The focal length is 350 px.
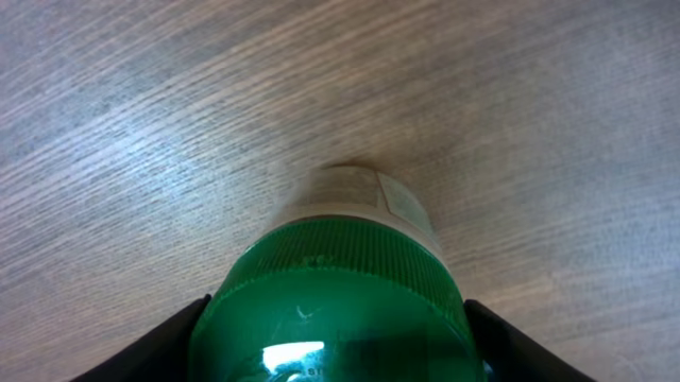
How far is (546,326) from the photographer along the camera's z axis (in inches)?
6.20

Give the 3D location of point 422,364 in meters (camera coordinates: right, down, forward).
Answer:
(0.016, 0.033, 0.064)

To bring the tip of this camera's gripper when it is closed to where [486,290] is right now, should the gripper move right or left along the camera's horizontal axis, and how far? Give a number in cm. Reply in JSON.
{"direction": "right", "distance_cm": 6.8}

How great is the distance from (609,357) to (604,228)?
0.07 m

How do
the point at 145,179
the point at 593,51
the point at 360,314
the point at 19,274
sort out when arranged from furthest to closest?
1. the point at 19,274
2. the point at 145,179
3. the point at 593,51
4. the point at 360,314

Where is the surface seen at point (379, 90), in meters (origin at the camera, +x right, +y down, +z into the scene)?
(0.017, -0.039, 0.136)

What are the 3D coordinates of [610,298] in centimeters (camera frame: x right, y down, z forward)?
(12.1, 4.8, 15.1)

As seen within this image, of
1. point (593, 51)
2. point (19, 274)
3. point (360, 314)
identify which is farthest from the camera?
point (19, 274)

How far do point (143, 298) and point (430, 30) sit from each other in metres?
0.18

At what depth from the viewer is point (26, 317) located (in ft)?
0.62

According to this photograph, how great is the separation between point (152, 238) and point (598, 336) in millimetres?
214

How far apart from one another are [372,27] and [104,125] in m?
0.12

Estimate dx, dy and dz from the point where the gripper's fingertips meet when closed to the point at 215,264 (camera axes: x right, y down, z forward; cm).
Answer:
(-5.8, 0.1, 7.1)

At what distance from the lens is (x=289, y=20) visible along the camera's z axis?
0.13 meters

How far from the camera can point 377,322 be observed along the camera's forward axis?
6.4 centimetres

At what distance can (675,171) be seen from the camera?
0.436 ft

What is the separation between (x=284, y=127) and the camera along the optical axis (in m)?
0.14

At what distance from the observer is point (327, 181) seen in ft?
0.41

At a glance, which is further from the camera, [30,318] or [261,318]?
[30,318]

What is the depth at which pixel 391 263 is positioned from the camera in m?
0.07

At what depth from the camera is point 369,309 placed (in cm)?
6.4

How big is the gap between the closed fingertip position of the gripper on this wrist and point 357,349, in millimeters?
32

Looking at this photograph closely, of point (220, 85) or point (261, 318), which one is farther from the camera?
point (220, 85)

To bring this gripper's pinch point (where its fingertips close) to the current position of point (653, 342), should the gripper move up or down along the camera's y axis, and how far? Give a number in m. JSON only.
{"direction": "down", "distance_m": 0.034}

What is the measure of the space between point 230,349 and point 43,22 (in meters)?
0.16

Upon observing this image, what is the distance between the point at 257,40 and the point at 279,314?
11.0 cm

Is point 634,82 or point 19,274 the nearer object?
point 634,82
